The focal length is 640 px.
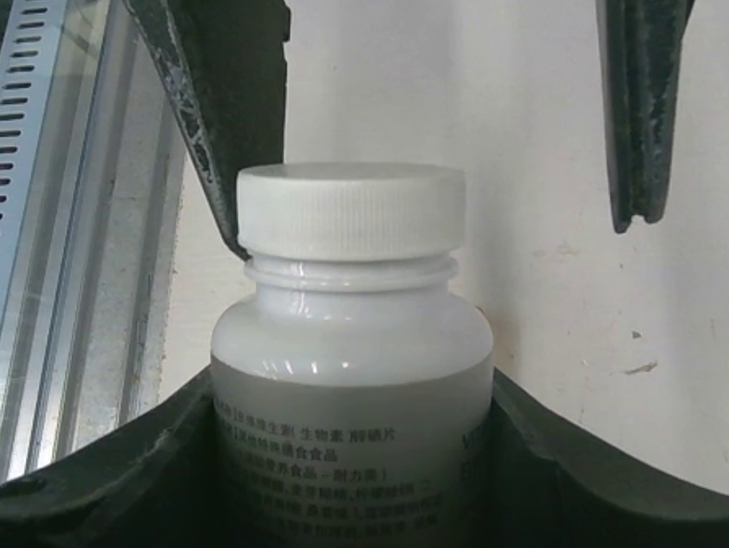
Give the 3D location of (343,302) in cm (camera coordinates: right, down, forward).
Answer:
(-0.3, 0.4, 9.6)

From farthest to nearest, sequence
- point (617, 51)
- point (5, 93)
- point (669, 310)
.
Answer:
point (5, 93) → point (669, 310) → point (617, 51)

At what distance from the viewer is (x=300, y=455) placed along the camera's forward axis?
3.72 inches

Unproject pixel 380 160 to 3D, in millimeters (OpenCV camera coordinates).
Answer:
(9, -60, 343)

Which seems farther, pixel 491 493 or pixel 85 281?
pixel 85 281

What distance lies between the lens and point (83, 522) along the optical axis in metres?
0.062

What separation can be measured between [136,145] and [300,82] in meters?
0.100

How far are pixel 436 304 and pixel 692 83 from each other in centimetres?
31.7

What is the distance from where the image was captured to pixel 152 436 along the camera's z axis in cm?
9.5

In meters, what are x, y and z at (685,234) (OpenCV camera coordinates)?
(0.161, -0.020, 0.318)

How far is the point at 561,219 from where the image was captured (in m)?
0.324

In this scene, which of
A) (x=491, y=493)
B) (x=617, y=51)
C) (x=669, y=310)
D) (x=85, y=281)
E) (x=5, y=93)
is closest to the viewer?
(x=617, y=51)

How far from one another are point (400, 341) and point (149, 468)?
0.129 feet

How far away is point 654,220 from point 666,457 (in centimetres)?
22.0

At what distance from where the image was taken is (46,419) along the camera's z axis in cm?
30.7

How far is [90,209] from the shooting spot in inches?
13.66

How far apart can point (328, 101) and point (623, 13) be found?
0.280 m

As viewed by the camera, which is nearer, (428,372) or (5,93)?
(428,372)

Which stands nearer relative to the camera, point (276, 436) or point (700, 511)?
point (700, 511)

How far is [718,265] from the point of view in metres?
0.311

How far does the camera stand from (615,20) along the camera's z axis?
9.1 centimetres

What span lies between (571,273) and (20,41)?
0.356 meters

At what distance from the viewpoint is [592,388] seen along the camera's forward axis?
0.963 ft
